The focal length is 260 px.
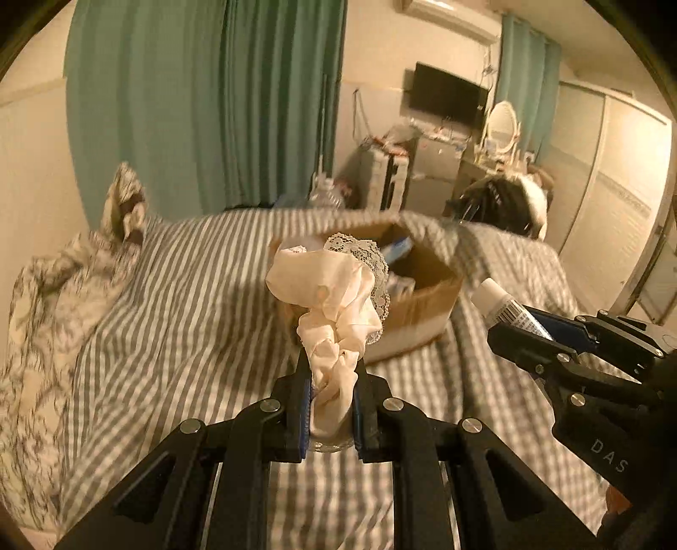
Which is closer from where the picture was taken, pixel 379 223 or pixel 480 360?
pixel 480 360

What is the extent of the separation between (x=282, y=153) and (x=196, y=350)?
6.681ft

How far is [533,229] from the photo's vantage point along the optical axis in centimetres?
105.8

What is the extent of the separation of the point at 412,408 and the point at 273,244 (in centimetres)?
33.5

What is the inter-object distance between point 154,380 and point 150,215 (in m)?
0.471

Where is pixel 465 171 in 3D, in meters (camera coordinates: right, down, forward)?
(1.167, -1.006, 1.833)

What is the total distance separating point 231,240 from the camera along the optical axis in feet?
1.717

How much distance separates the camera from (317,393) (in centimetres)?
9.6

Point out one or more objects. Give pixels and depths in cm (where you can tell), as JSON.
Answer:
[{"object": "cardboard box", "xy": [427, 296], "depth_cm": 28.0}, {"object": "grey-and-white striped bed cover", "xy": [178, 305], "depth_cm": 38.3}, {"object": "cluttered cabinet", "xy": [394, 169], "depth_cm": 165.0}, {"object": "wall TV", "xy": [449, 97], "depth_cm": 156.3}, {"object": "mirror", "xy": [502, 123]}]

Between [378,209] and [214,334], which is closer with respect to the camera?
[214,334]

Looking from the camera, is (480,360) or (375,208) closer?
(480,360)

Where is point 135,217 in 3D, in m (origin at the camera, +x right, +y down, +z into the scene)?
(-0.369, -0.139, 0.382)

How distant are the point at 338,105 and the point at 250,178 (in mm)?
976

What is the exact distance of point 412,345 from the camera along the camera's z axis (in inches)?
12.96

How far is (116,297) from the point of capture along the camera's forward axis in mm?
339

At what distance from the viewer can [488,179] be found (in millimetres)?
1200

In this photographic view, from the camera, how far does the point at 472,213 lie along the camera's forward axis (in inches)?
49.39

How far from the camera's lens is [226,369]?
1.066 feet
